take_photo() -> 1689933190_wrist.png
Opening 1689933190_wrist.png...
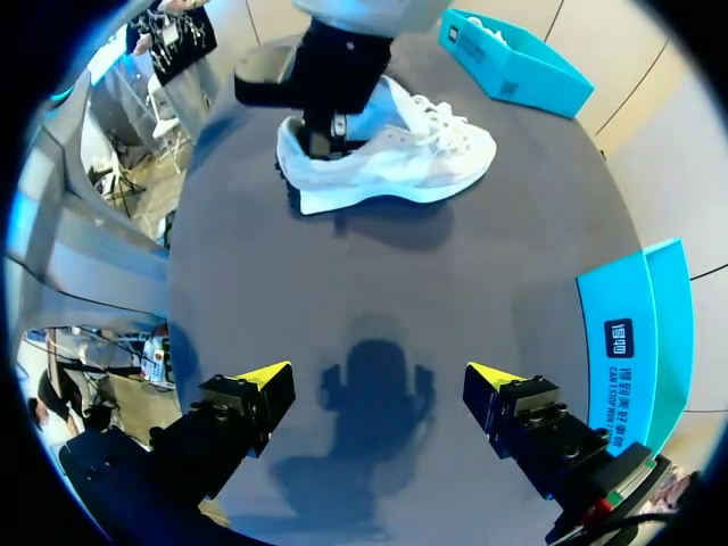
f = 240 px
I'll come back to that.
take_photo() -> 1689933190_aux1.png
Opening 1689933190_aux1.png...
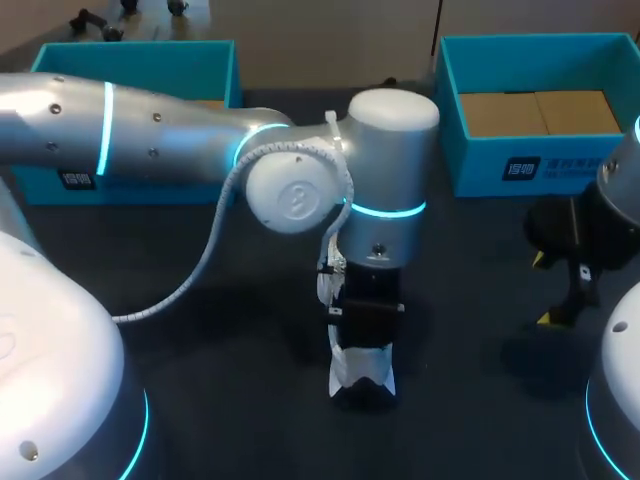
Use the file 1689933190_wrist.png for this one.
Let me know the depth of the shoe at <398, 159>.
234 millimeters

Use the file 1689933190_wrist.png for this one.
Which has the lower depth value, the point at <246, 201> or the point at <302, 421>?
The point at <302, 421>

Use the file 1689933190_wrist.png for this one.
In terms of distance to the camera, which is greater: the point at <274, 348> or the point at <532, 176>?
The point at <532, 176>

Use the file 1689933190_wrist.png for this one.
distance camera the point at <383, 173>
245 millimeters

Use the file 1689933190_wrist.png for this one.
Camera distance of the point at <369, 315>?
272 millimeters

